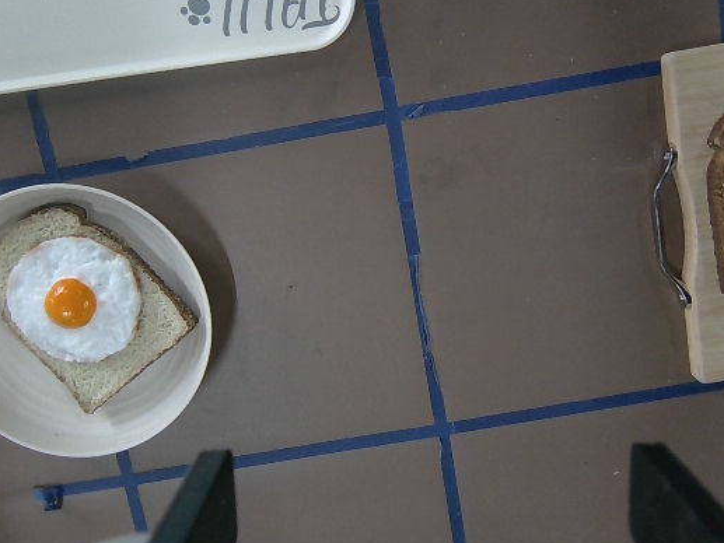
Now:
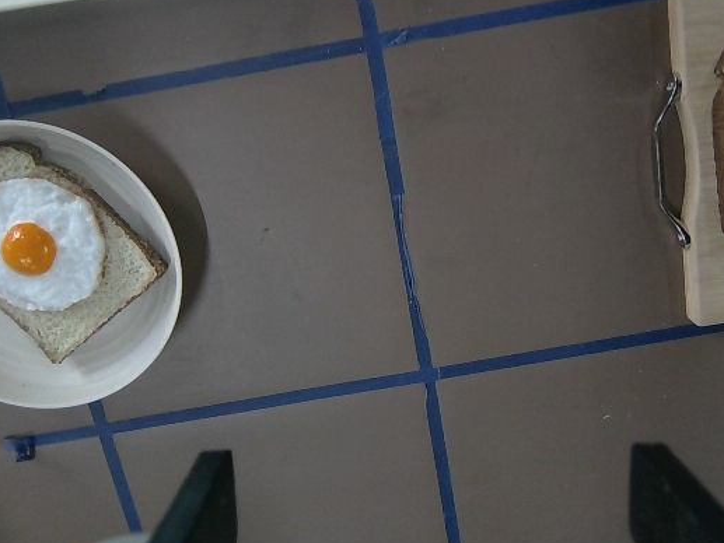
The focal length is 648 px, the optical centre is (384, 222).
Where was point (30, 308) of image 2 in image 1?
[67, 359]
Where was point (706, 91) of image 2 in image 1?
[700, 161]
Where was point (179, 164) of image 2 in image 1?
[212, 225]
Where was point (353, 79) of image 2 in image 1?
[374, 148]
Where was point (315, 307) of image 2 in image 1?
[335, 361]
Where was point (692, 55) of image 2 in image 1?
[686, 128]
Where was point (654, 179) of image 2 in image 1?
[655, 242]
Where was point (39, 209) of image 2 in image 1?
[82, 266]
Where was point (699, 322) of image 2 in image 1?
[703, 379]
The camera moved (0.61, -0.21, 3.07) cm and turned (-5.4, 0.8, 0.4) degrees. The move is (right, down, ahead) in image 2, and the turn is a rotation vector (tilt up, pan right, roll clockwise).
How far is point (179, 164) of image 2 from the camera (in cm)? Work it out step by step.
Match in image 1: (212, 225)
Lens distortion: small
With the camera's turn undone = (212, 225) rotated by (5.4, -0.8, -0.4) degrees = (201, 165)
Disparity in x = 201 - 179 = 22 px
Pixels from centre = 201 - 384 = -183 px
Depth = (focal length * move right - pixels from centre * move ahead) / disparity = (648 * 0.61 - (-183) * 3.07) / 22 = (395.28 - (-561.81)) / 22 = 957.09 / 22 = 43.5 cm
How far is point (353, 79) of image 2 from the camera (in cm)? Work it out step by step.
Match in image 1: (374, 148)
Lens distortion: small
With the camera's turn undone = (374, 148) rotated by (5.4, -0.8, -0.4) degrees = (364, 85)
Disparity in x = 364 - 353 = 11 px
Pixels from centre = 364 - 384 = -20 px
Depth = (focal length * move right - pixels from centre * move ahead) / disparity = (648 * 0.61 - (-20) * 3.07) / 11 = (395.28 - (-61.4)) / 11 = 456.68 / 11 = 41.5 cm
